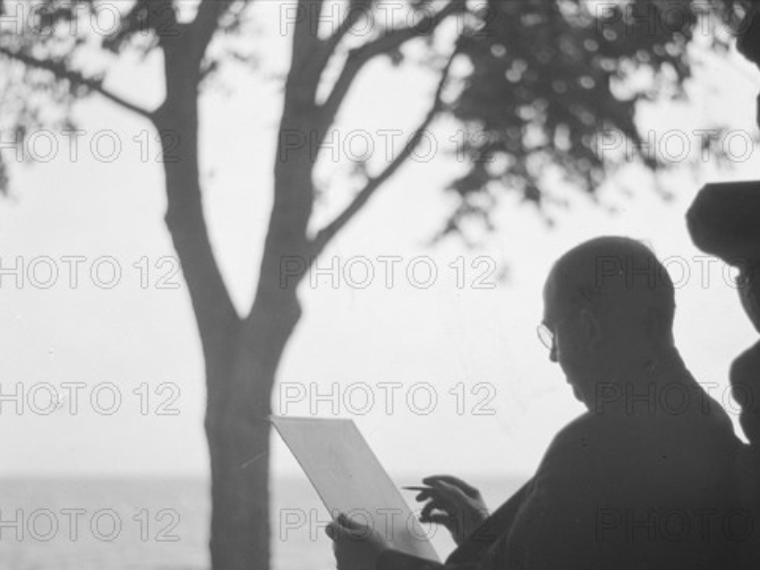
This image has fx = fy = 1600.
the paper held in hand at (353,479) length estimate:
0.32 metres
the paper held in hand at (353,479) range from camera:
2.30 metres
